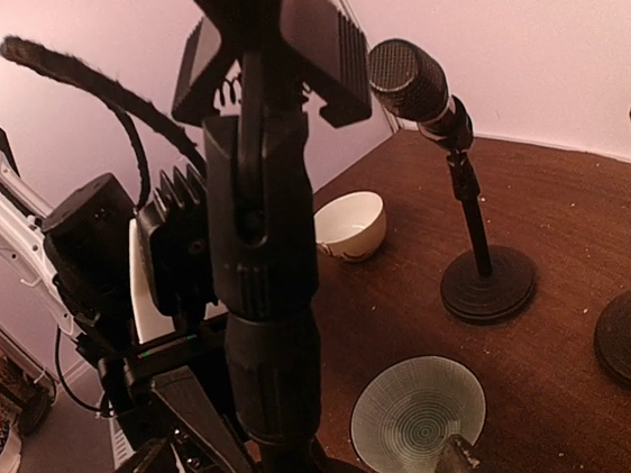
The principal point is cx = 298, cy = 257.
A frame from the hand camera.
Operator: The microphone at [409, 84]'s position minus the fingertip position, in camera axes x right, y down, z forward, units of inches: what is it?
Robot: (2.3, -5.8, 3.6)
